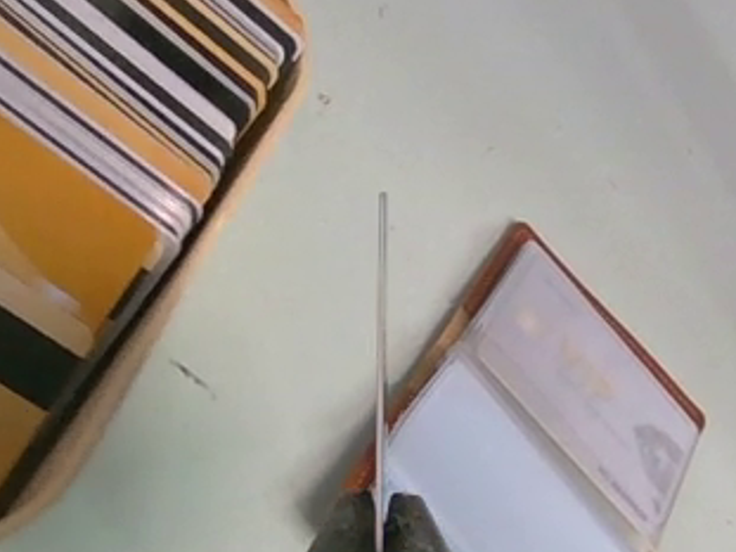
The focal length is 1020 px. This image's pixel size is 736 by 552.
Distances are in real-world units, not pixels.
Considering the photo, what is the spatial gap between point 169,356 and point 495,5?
0.773 ft

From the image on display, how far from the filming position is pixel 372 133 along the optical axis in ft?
1.12

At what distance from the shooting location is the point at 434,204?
344 millimetres

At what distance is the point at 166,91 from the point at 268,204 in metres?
0.07

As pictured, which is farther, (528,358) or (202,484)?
(528,358)

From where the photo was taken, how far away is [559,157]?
0.40 metres

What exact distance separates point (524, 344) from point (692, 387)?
104 millimetres

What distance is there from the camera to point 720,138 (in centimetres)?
50.1

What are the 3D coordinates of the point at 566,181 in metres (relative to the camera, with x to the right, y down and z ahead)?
(0.077, -0.036, 0.400)

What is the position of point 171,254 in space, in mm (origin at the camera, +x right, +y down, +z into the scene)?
(-41, -4, 217)

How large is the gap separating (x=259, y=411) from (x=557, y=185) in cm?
18.0

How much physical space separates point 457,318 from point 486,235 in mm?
45

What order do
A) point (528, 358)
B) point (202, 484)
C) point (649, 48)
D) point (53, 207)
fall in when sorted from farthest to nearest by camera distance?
point (649, 48), point (528, 358), point (202, 484), point (53, 207)

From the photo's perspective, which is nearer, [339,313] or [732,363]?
[339,313]

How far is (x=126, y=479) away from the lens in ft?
0.76

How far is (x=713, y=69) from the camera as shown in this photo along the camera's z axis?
1.736ft

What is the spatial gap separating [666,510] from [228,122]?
197mm

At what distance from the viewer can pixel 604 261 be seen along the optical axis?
393mm

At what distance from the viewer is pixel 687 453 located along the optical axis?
352mm

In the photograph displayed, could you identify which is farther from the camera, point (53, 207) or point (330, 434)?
point (330, 434)

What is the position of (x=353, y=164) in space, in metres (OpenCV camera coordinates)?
(-0.004, -0.034, 0.330)

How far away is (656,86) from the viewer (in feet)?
1.58

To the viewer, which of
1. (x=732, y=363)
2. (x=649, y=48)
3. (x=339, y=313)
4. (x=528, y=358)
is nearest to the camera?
(x=339, y=313)
